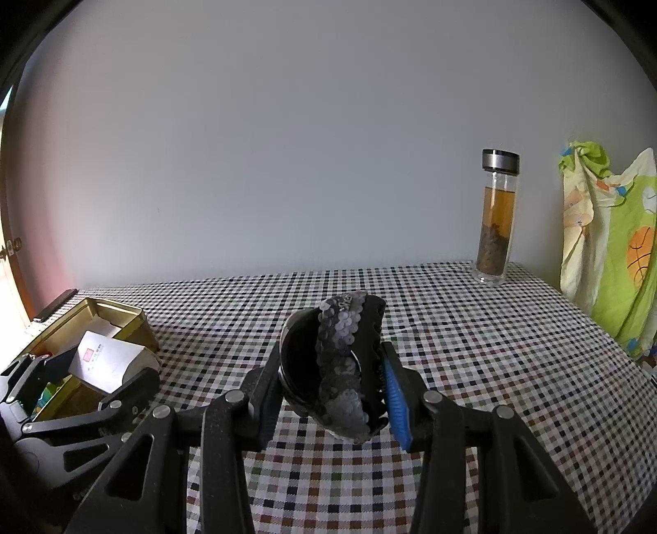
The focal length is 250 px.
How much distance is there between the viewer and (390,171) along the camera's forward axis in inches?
14.44

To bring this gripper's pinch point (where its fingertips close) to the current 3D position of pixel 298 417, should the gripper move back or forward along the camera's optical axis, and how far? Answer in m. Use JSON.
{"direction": "forward", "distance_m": 0.045}

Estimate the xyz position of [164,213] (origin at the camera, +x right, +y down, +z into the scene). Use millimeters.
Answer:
(-311, -128, 381)

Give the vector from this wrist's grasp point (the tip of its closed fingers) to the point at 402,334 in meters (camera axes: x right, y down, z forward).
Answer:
(0.074, 0.020, 0.128)

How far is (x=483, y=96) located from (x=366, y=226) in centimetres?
34.3

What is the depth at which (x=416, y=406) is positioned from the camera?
6.9 cm

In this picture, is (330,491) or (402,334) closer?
(330,491)

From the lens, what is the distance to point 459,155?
1.153 ft

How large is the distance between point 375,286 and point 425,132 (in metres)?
0.266

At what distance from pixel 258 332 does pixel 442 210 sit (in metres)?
0.350

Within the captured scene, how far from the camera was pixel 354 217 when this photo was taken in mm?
398

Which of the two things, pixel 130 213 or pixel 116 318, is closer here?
pixel 116 318

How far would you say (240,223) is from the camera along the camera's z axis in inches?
15.63

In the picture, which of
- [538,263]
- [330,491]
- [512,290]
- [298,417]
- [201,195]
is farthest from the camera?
[538,263]

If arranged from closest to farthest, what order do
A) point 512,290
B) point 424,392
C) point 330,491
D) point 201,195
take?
point 424,392 → point 330,491 → point 512,290 → point 201,195

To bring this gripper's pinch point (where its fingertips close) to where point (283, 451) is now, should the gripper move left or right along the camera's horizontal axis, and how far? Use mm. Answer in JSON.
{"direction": "left", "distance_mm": 35}

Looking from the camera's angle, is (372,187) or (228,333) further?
(372,187)

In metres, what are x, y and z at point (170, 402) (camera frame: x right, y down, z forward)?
(-0.147, 0.110, 0.176)

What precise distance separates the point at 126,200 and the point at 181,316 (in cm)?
29.7

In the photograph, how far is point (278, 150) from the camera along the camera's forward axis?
0.349m

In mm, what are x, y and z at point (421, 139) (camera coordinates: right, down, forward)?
(145, -230, 343)

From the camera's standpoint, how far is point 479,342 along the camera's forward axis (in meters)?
0.235

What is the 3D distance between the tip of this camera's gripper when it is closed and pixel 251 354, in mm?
147

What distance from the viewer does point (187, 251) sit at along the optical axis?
0.414m

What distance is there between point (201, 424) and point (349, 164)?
1.253 feet

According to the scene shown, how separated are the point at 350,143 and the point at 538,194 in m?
0.402

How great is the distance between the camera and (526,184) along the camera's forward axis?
0.365 meters
